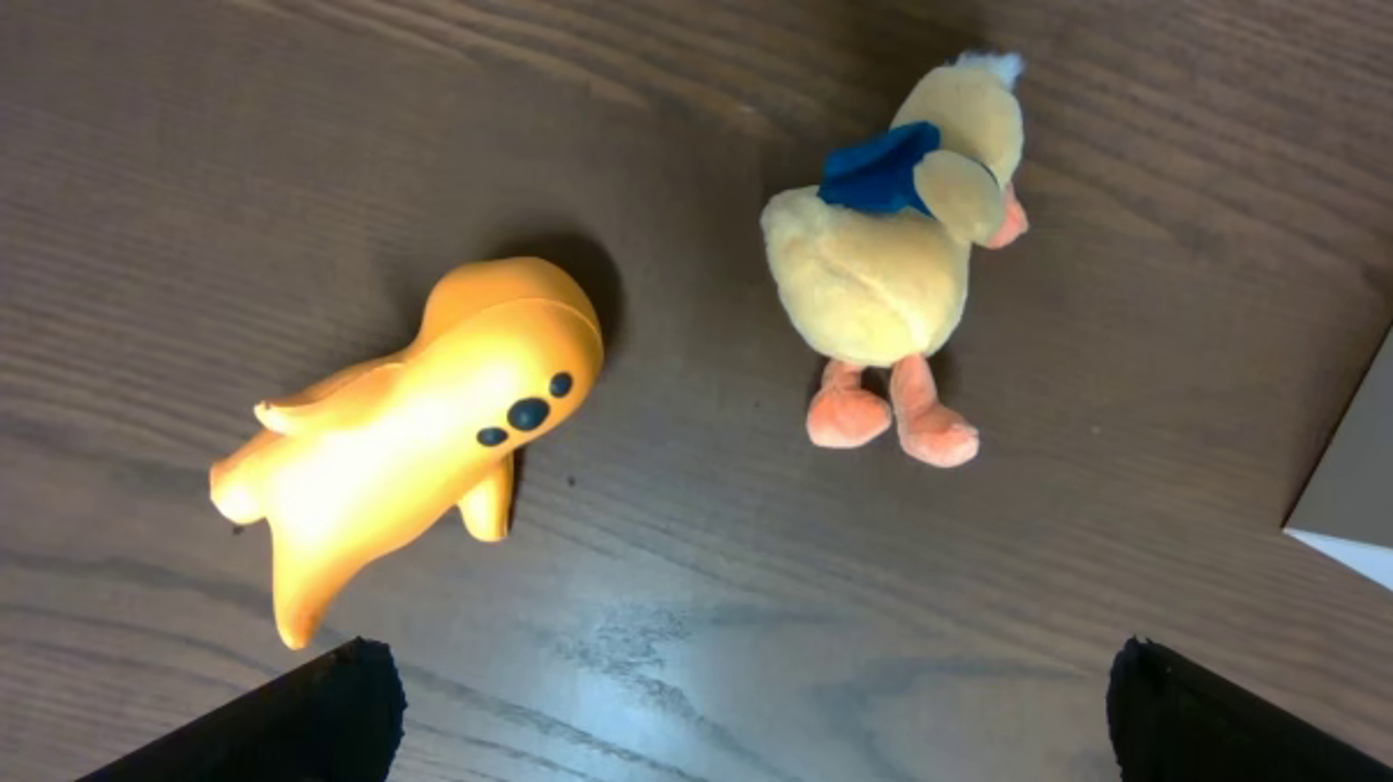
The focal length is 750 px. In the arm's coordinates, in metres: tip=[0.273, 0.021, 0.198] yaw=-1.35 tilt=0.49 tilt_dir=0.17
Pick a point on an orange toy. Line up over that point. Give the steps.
Orange toy: pixel (387, 447)
Going straight down, the gripper lands at: (728, 517)
Offset right in the image ≈ -0.111 m
Offset up in the image ≈ 0.027 m
Image right, in the arm's axes = (cos(yaw), sin(yaw)) = (cos(-1.35), sin(-1.35)) = (0.219, -0.976)
Image up, in the arm's axes = (-sin(yaw), cos(yaw)) = (0.976, 0.219)
Move = offset right × image right + offset up × image up = -0.111 × (0.219, -0.976) + 0.027 × (0.976, 0.219) = (0.002, 0.114) m
New position = tip + move = (0.273, 0.021) + (0.002, 0.114) = (0.275, 0.135) m
Distance to move = √(0.002² + 0.114²) = 0.114 m
Lined up already (within 0.02 m)? 0.114 ≥ 0.02, so no
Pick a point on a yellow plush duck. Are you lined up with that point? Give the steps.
Yellow plush duck: pixel (871, 232)
Going straight down, the gripper lands at: (728, 517)
Offset right in the image ≈ 0.045 m
Offset up in the image ≈ 0.099 m
Image right, in the arm's axes = (cos(yaw), sin(yaw)) = (cos(-1.35), sin(-1.35)) = (0.219, -0.976)
Image up, in the arm's axes = (-sin(yaw), cos(yaw)) = (0.976, 0.219)
Move = offset right × image right + offset up × image up = 0.045 × (0.219, -0.976) + 0.099 × (0.976, 0.219) = (0.106, -0.022) m
New position = tip + move = (0.273, 0.021) + (0.106, -0.022) = (0.379, -0.001) m
Distance to move = √(0.106² + (-0.022)²) = 0.108 m
Lined up (within 0.02 m)? 0.108 ≥ 0.02, so no
